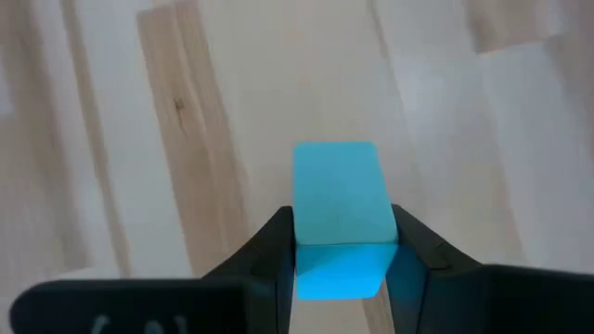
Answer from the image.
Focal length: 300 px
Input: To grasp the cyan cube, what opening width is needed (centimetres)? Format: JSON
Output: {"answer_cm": 2.8}
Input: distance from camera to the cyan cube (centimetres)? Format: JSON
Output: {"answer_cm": 8.4}
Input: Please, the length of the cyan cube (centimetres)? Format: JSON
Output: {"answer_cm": 5.2}
